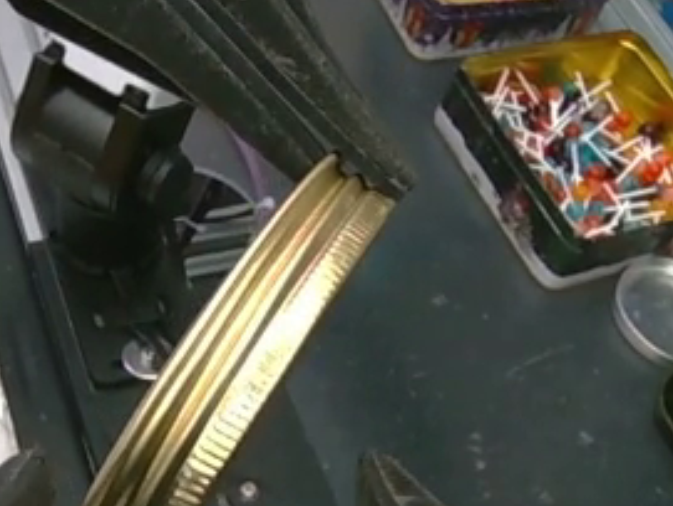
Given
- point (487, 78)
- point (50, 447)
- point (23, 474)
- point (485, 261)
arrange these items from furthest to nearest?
point (487, 78) > point (485, 261) > point (50, 447) > point (23, 474)

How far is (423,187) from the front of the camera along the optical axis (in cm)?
70.7

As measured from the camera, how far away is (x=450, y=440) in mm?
584

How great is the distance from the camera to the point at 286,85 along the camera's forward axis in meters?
0.134

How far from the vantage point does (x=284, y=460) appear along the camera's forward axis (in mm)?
542

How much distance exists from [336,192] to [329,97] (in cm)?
1.3

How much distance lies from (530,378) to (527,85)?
245mm

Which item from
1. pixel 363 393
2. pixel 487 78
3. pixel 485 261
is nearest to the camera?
pixel 363 393

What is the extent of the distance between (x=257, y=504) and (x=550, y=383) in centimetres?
21.7

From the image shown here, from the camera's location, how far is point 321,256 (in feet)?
0.415

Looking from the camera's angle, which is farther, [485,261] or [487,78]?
[487,78]

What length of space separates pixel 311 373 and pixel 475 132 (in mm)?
228

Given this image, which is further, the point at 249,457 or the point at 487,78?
the point at 487,78

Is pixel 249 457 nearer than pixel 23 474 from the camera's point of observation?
No

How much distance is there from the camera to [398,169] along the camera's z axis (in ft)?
0.461

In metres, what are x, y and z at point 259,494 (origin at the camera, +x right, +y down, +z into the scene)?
(-0.042, 0.133, 0.525)

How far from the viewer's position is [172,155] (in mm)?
494

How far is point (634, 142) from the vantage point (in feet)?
2.528

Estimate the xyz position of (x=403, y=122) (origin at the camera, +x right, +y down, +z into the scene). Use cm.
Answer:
(4.8, -9.5, 74.4)

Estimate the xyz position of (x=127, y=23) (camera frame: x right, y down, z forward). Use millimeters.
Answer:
(-27, -29, 125)

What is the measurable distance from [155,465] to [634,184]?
2.211 feet

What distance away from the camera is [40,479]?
0.386 ft

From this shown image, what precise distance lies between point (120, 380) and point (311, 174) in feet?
1.422
